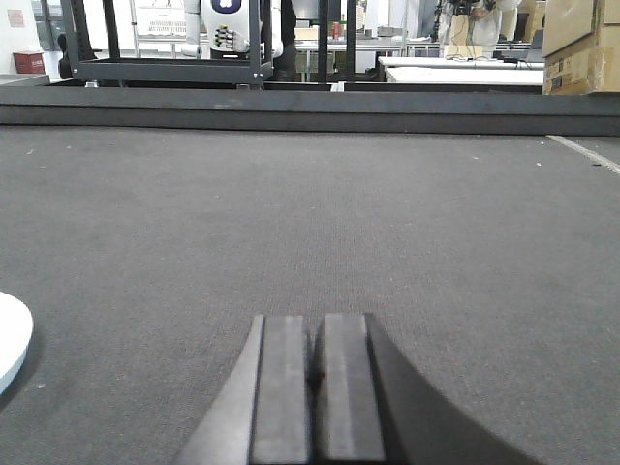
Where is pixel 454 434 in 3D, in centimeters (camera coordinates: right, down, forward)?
(2.1, 3.2, 7.1)

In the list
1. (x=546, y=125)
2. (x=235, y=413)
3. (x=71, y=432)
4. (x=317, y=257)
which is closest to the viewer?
(x=235, y=413)

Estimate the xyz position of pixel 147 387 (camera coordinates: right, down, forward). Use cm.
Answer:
(-10.5, 11.0, 31.3)

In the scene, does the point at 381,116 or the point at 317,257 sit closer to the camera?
the point at 317,257

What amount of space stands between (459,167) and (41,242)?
1.966ft

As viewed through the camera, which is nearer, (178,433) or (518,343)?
(178,433)

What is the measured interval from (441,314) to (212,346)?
0.599 feet

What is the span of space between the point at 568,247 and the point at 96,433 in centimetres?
46.5

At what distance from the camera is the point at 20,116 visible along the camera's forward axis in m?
1.03

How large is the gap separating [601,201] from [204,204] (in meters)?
0.52

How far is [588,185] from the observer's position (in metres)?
0.69

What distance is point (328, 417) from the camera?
0.08 meters

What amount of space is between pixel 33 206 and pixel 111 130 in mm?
424

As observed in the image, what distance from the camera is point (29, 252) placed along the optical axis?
0.49 meters

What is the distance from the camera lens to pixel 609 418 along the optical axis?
28.6cm

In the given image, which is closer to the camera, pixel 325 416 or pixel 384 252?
pixel 325 416

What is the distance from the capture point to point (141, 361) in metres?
0.34

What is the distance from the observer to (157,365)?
0.33 meters

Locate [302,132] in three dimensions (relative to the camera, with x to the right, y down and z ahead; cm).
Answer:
(-1.6, -17.5, 99.1)

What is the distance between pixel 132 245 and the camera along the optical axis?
50.7 centimetres

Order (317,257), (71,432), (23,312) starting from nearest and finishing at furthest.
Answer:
(71,432) < (23,312) < (317,257)

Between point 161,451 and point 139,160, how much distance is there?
0.61 m

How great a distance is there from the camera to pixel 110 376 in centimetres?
32.1
